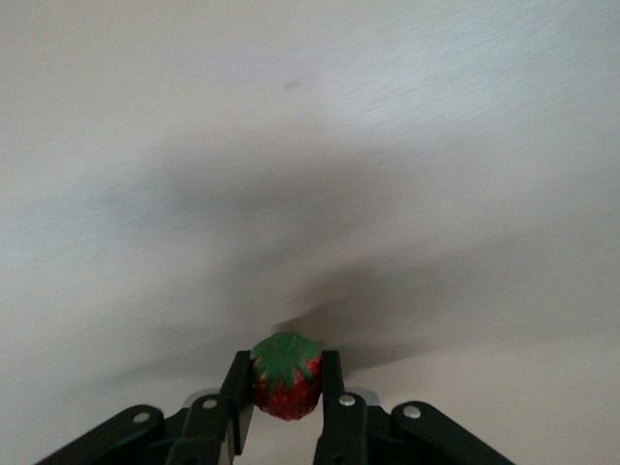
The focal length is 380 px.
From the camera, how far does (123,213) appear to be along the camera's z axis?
164 mm

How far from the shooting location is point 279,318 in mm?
170

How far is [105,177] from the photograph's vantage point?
0.160m

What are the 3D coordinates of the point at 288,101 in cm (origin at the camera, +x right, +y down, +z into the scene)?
(-0.9, -5.2, 14.6)

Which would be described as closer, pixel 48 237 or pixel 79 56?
pixel 79 56

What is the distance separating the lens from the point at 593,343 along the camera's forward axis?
0.159 metres

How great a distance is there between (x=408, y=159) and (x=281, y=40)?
66 mm

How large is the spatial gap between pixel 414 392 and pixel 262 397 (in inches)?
2.98

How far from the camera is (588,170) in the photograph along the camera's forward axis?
0.142 meters

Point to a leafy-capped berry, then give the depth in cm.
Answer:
(286,376), 13.9 cm

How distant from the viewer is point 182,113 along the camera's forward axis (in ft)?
0.496

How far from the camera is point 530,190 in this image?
5.73 inches

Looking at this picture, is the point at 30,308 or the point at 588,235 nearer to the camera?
the point at 588,235

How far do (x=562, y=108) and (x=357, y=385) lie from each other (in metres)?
0.142

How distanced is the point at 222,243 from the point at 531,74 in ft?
0.450

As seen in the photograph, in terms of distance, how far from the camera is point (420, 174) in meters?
0.148

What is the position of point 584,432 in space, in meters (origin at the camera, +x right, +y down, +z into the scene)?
(0.125, 0.091, 0.171)
